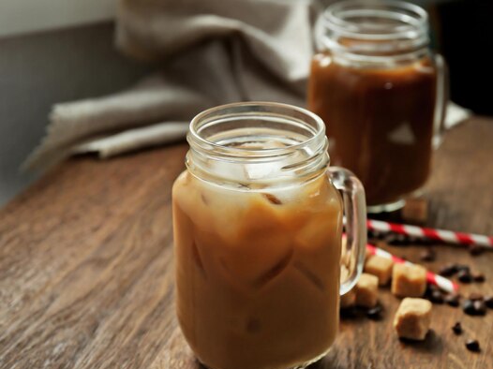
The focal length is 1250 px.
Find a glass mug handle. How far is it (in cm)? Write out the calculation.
Position in the image: (351, 225)
Endpoints: (348, 169), (353, 286)
Size in the image = sqrt((353 - 348)^2 + (286 - 169)^2) = 117 px
Actual size ≈ 5.8 cm
Distance from the camera = focal length * actual size / size in the image = 1250 * 5.8 / 117 = 62.0 cm
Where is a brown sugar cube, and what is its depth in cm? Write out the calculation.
Position in the image: (413, 318)
Endpoints: (406, 338), (421, 299)
Size in the image = sqrt((421 - 406)^2 + (338 - 299)^2) = 42 px
Actual size ≈ 2.2 cm
Distance from the camera = focal length * actual size / size in the image = 1250 * 2.2 / 42 = 65.5 cm
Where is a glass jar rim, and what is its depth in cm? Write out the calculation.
Position in the image: (252, 111)
Endpoints: (189, 128), (324, 125)
Size in the image = sqrt((324 - 189)^2 + (128 - 125)^2) = 135 px
Actual size ≈ 6.6 cm
Distance from the camera = focal length * actual size / size in the image = 1250 * 6.6 / 135 = 61.1 cm
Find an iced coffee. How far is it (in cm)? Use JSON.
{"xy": [257, 243], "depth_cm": 57.0}
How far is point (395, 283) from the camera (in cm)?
68.8
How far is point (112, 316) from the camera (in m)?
0.660
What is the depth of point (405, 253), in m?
0.739
